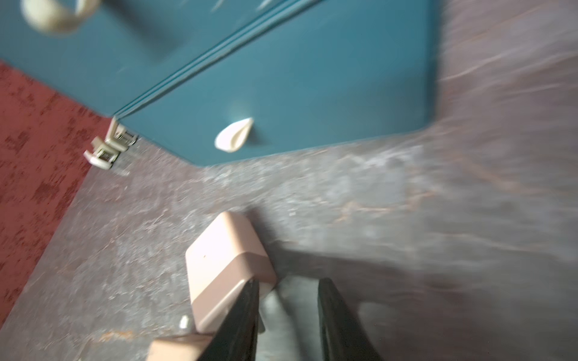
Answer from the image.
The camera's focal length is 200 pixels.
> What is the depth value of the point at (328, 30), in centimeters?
Close to 6.9 centimeters.
